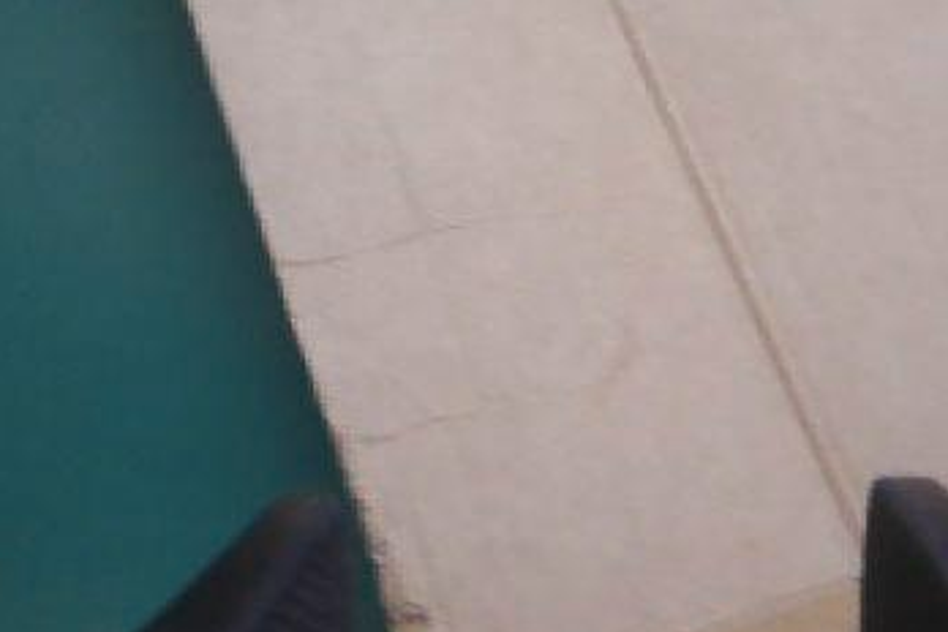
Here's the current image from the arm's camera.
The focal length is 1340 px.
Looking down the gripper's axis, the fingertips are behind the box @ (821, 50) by 8.6 inches.
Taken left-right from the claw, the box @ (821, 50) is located 2.2 inches right.
